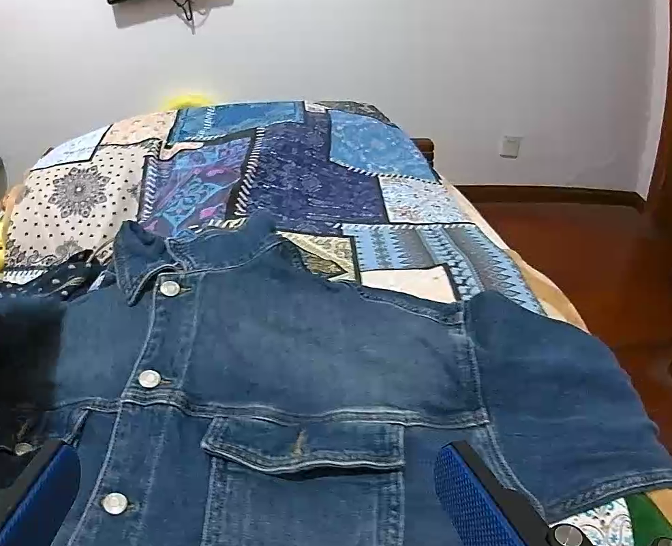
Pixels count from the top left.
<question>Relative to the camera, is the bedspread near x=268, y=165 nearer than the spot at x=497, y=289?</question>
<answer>no</answer>
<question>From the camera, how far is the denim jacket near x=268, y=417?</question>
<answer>28 cm</answer>
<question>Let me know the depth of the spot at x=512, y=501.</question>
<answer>8 cm</answer>
